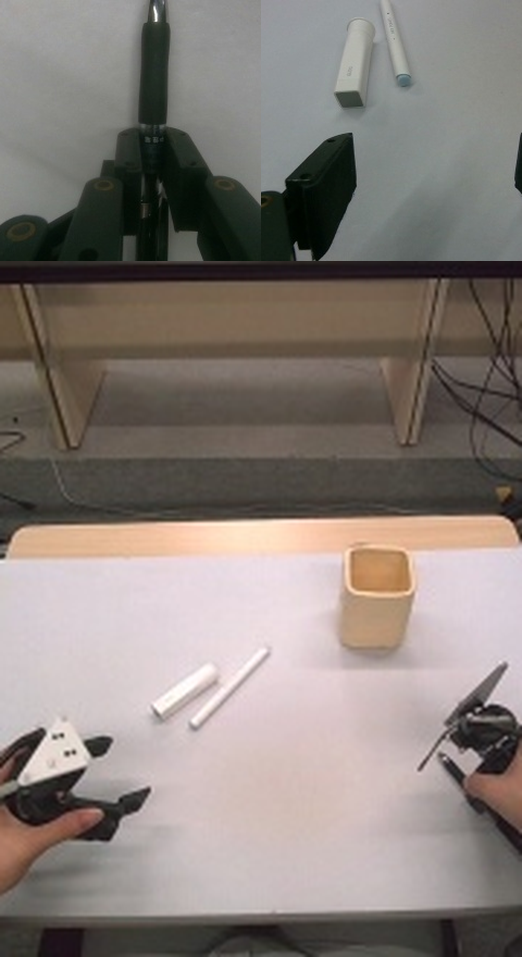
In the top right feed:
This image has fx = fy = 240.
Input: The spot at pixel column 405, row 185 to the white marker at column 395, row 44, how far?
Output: 137 mm
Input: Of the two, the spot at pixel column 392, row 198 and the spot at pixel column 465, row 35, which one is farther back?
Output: the spot at pixel column 465, row 35
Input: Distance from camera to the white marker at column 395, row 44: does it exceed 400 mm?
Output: no
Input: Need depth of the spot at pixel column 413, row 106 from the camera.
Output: 182 mm
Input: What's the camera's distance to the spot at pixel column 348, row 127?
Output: 179 mm
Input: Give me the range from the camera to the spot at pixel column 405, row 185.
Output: 146 mm
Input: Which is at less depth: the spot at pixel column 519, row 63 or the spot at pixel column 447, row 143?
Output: the spot at pixel column 447, row 143
